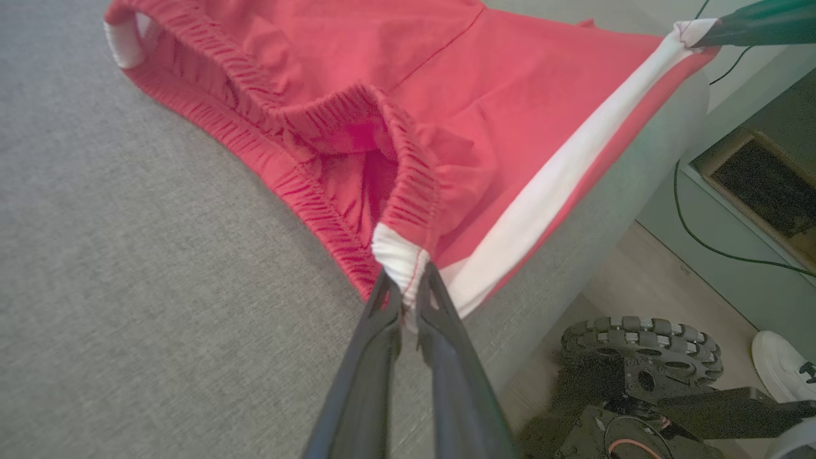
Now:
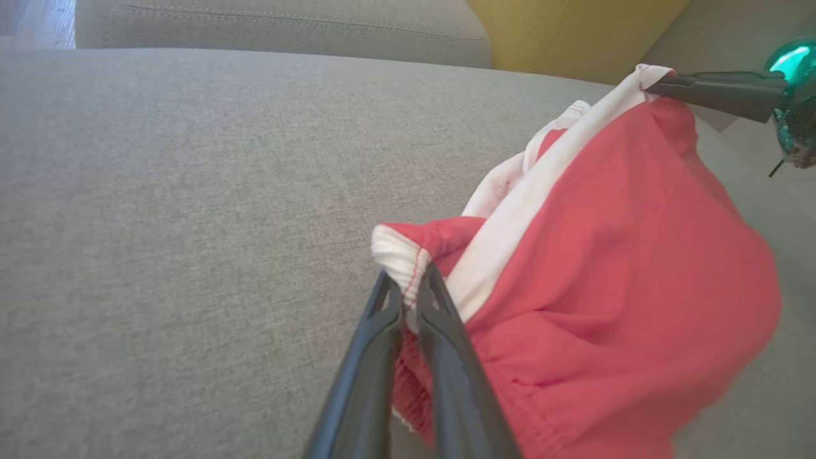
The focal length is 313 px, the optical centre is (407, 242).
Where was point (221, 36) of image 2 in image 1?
out of view
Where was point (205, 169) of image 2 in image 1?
out of view
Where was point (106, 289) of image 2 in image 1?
out of view
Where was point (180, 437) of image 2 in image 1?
out of view
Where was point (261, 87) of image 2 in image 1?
out of view
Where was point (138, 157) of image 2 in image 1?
out of view
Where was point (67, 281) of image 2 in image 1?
out of view
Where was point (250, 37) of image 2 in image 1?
out of view
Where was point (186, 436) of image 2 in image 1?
out of view
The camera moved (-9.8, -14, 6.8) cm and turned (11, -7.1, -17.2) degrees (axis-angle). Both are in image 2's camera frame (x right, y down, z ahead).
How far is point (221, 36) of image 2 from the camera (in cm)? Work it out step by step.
Same point in image 1: out of view, so can't triangulate
Depth by eye ≈ 32.6 cm
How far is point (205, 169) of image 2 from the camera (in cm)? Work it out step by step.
Same point in image 1: out of view, so can't triangulate
Depth by eye ≈ 14.0 cm
